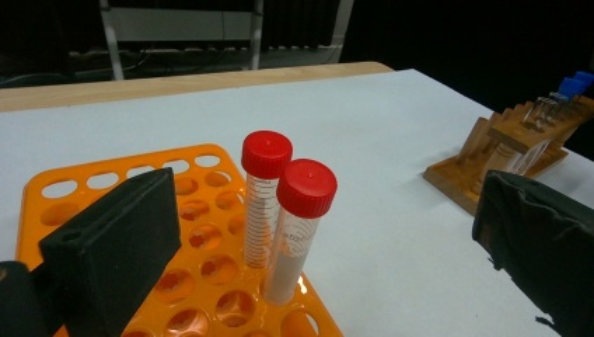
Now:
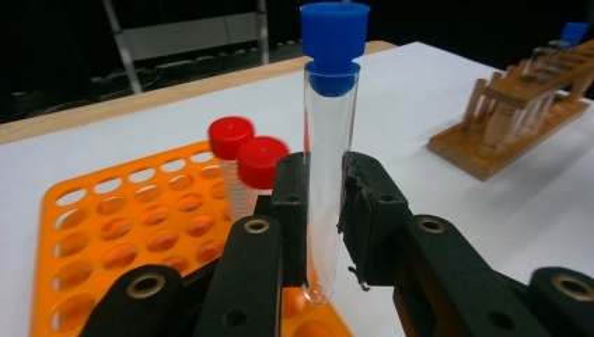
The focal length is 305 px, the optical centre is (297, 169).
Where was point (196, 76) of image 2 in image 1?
[183, 67]
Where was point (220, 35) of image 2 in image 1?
[213, 30]
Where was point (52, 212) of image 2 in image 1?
[38, 204]
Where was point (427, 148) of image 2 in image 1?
[423, 177]
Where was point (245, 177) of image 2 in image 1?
[289, 202]
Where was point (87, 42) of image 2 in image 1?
[69, 14]
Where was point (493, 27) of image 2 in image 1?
[480, 65]
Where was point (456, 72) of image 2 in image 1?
[449, 104]
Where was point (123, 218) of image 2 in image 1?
hidden
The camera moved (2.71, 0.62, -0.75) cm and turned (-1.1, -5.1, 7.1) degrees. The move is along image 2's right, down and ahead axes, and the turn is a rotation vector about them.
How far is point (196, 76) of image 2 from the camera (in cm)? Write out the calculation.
Same point in image 1: (183, 67)
Lens distortion: small
With the camera's turn undone = (183, 67) rotated by (1.1, 5.1, -7.1) degrees = (201, 77)
Disparity in x = 201 − 196 = 5 px, too small to triangulate
Depth ≈ 194.1 cm
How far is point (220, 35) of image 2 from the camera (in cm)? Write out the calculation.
Same point in image 1: (213, 30)
Lens distortion: small
With the camera's turn undone = (213, 30) rotated by (1.1, 5.1, -7.1) degrees = (224, 36)
Disparity in x = 224 − 220 = 4 px, too small to triangulate
Depth ≈ 172.2 cm
